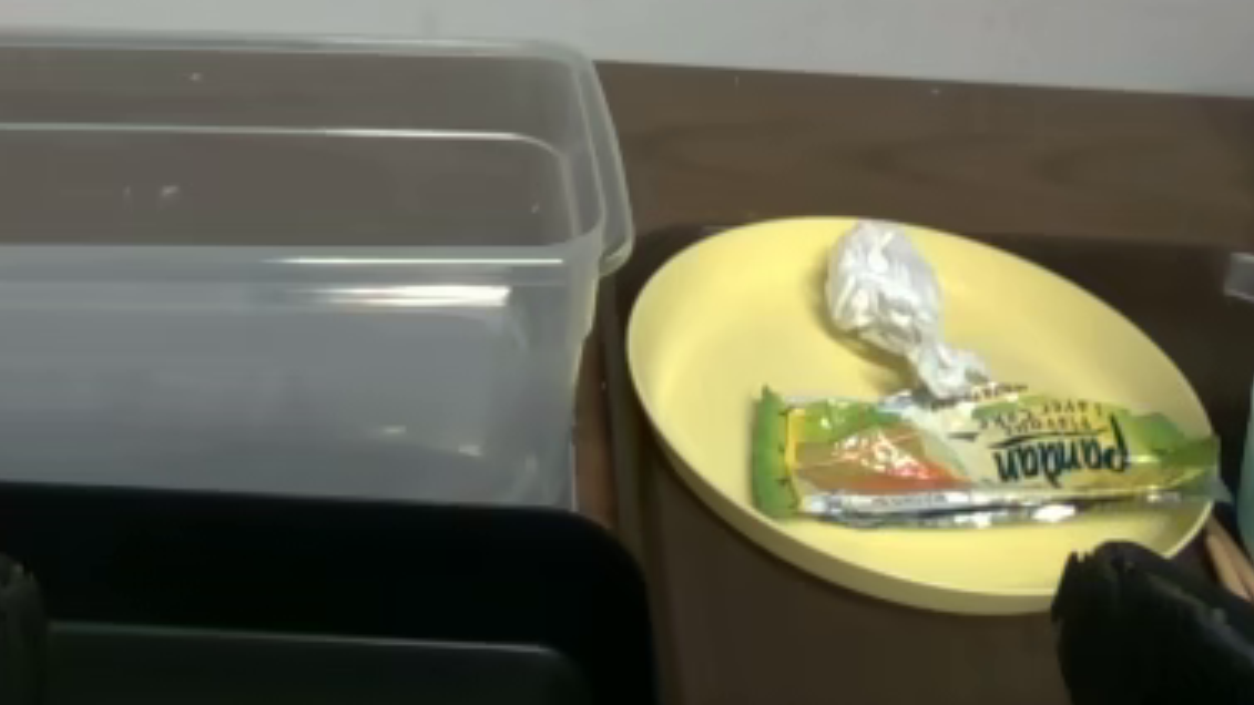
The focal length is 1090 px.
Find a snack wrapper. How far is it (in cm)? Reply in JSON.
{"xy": [999, 453], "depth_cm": 33.4}
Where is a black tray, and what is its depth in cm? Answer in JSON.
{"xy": [327, 656], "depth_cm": 27.2}
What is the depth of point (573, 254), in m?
0.257
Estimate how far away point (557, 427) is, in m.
0.307
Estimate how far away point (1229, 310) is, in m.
0.427
